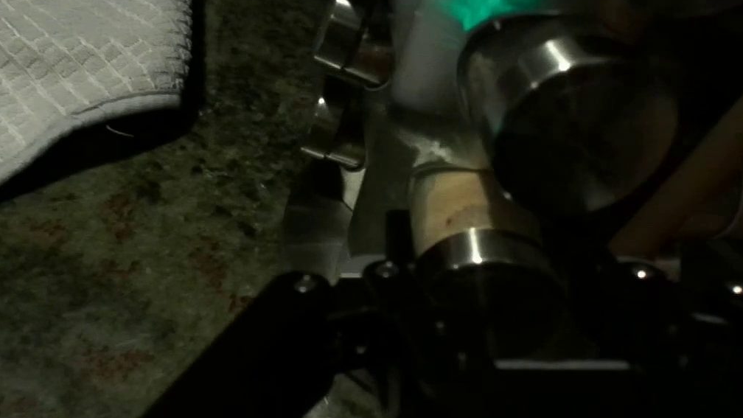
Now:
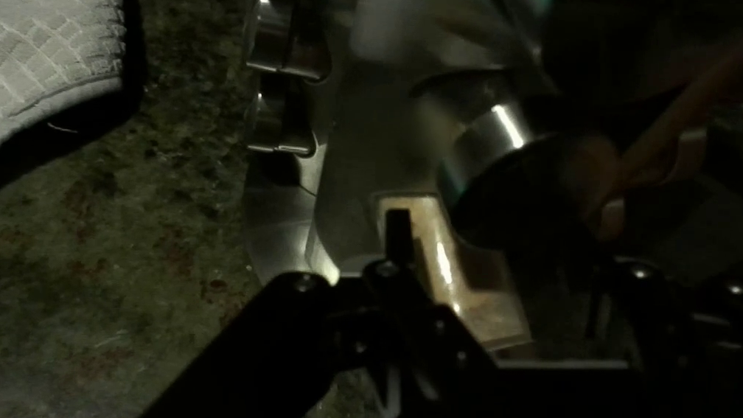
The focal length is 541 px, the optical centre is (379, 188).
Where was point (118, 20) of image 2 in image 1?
[185, 46]
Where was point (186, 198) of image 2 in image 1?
[227, 214]
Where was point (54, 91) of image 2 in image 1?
[118, 97]
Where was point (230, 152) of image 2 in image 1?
[274, 177]
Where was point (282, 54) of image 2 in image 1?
[348, 53]
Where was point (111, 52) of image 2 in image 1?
[175, 71]
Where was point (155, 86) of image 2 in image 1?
[210, 111]
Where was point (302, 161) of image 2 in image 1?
[348, 176]
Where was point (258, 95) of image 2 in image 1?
[319, 101]
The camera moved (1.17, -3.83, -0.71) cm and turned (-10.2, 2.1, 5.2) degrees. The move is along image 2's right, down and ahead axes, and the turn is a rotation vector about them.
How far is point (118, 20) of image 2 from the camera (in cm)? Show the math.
In image 1: (185, 46)
Lens distortion: small
With the camera's turn undone = (185, 46) rotated by (10.2, -2.1, -5.2) degrees = (131, -45)
Disparity in y = -45 − 20 = -65 px
Pixels from centre = -45 − 188 = -233 px
Depth = (focal length × move down − pixels from centre × move ahead) / disparity = (541 × (-3.83) − (-233) × (-0.71)) / (-65) = (-2072.03 − 165.43) / (-65) = -2237.46 / (-65) = 34.4 cm
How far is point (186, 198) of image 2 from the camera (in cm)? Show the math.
In image 1: (227, 214)
Lens distortion: small
With the camera's turn undone = (227, 214) rotated by (10.2, -2.1, -5.2) degrees = (203, 132)
Disparity in y = 132 − 198 = -66 px
Pixels from centre = 132 − 188 = -56 px
Depth = (focal length × move down − pixels from centre × move ahead) / disparity = (541 × (-3.83) − (-56) × (-0.71)) / (-66) = (-2072.03 − 39.76) / (-66) = -2111.79 / (-66) = 32.0 cm
